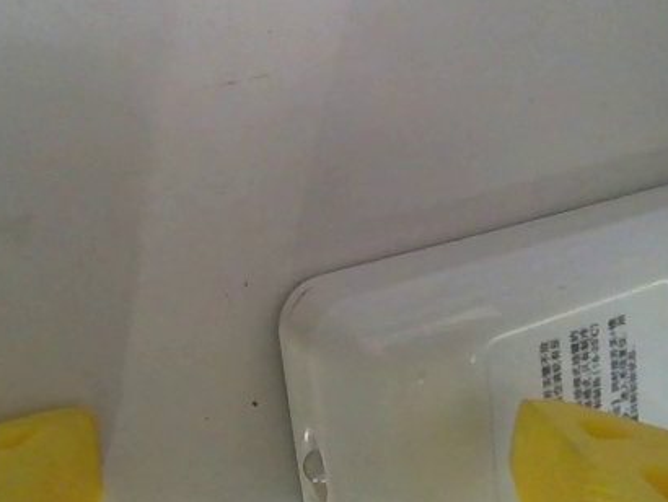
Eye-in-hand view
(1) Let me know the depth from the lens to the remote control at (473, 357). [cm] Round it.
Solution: approximately 10 centimetres
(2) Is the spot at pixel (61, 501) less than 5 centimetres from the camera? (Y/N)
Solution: N
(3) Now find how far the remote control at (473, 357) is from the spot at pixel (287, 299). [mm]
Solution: approximately 30 millimetres
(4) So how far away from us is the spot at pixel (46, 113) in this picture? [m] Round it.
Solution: approximately 0.08 metres
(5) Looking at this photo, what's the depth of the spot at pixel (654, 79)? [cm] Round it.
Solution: approximately 13 centimetres
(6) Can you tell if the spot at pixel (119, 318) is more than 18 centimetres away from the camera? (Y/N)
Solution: N
